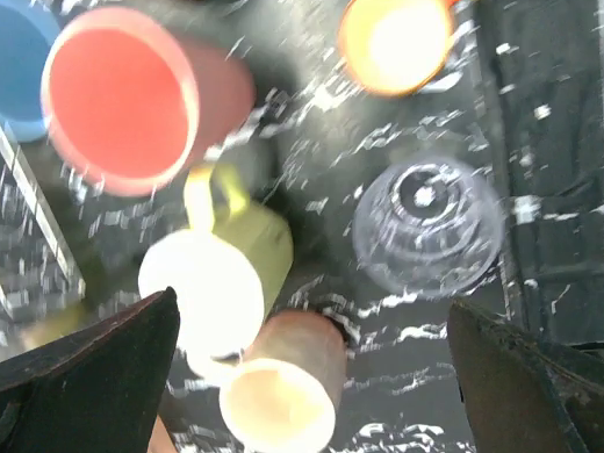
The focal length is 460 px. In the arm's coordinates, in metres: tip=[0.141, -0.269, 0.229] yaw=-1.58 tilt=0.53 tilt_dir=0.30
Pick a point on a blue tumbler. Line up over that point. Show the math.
Blue tumbler: pixel (5, 33)
Where the gripper would land: (365, 171)
Gap right in the picture ≈ -0.221 m
Gap up in the picture ≈ 0.094 m
Picture right, in the arm's axes = (cos(yaw), sin(yaw)) = (cos(-1.58), sin(-1.58)) = (-0.009, -1.000)
Picture up, in the arm's axes = (-sin(yaw), cos(yaw)) = (1.000, -0.009)
Move = gap right × picture right + gap up × picture up = -0.221 × (-0.009, -1.000) + 0.094 × (1.000, -0.009) = (0.096, 0.220) m
Target = tip + move = (0.141, -0.269) + (0.096, 0.220) = (0.237, -0.049) m
Distance to move = √(0.096² + 0.220²) = 0.240 m
Lined up before the move (within 0.02 m)? 0.240 ≥ 0.02, so no
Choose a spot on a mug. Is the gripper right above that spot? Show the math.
Mug: pixel (139, 98)
Where the gripper would land: (365, 171)
Gap right in the picture ≈ -0.142 m
Gap up in the picture ≈ 0.055 m
Picture right, in the arm's axes = (cos(yaw), sin(yaw)) = (cos(-1.58), sin(-1.58)) = (-0.009, -1.000)
Picture up, in the arm's axes = (-sin(yaw), cos(yaw)) = (1.000, -0.009)
Move = gap right × picture right + gap up × picture up = -0.142 × (-0.009, -1.000) + 0.055 × (1.000, -0.009) = (0.056, 0.142) m
Target = tip + move = (0.141, -0.269) + (0.056, 0.142) = (0.197, -0.127) m
Distance to move = √(0.056² + 0.142²) = 0.153 m
Lined up (within 0.02 m)? 0.153 ≥ 0.02, so no
